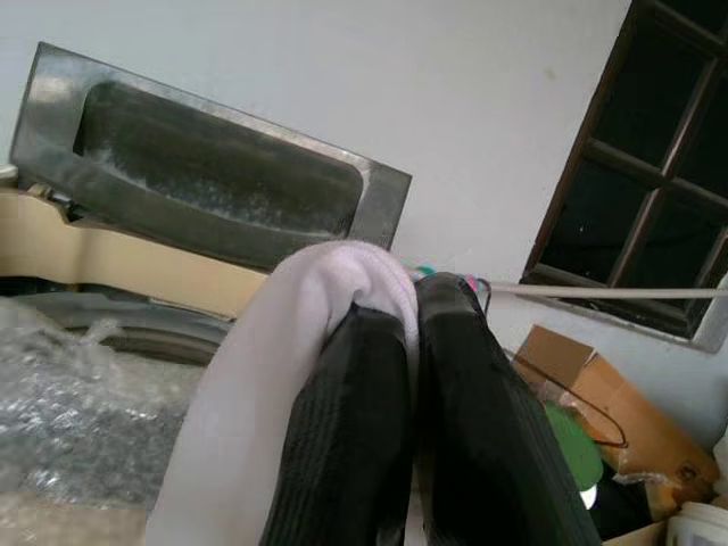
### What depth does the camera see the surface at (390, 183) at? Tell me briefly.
The range from the camera to the surface at (390, 183) is 69.5 cm.

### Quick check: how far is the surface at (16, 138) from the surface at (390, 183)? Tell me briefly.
The distance of the surface at (16, 138) from the surface at (390, 183) is about 47.2 cm.

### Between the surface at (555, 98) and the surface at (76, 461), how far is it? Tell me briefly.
The Euclidean distance from the surface at (76, 461) to the surface at (555, 98) measures 90.3 cm.

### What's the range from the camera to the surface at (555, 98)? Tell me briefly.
The range from the camera to the surface at (555, 98) is 85.5 cm.

